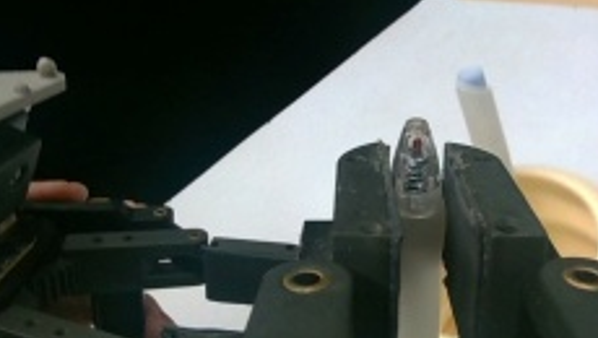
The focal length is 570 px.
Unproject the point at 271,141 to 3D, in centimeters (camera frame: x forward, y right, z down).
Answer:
(54.6, -2.4, -2.6)

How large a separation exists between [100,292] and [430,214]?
146 mm

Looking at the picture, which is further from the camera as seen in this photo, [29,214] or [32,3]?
[32,3]

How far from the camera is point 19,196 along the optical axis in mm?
188

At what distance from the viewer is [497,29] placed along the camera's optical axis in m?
0.51

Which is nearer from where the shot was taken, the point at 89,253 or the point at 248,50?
the point at 89,253

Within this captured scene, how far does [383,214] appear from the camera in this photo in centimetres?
8.1

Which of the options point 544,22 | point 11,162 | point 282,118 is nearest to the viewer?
point 11,162

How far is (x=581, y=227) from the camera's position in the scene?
0.21 m

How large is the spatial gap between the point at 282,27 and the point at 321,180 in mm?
911

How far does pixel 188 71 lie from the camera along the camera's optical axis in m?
1.21

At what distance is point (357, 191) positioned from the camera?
88mm

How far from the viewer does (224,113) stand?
1.28 m

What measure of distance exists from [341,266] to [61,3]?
3.615 ft

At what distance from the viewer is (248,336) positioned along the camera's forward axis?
2.53 inches

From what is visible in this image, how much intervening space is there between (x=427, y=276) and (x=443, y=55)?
45.5 centimetres

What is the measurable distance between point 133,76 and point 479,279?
114.6 cm

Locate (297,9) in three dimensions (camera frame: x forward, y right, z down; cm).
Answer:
(131.9, 0.1, -37.3)

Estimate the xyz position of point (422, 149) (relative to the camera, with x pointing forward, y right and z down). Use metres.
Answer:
(0.094, 0.021, -0.003)

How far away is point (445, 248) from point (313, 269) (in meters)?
0.03

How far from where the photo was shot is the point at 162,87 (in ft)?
3.90

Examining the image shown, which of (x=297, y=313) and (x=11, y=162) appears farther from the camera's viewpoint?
(x=11, y=162)

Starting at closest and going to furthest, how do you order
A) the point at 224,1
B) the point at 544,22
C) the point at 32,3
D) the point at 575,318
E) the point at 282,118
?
the point at 575,318 < the point at 544,22 < the point at 282,118 < the point at 32,3 < the point at 224,1
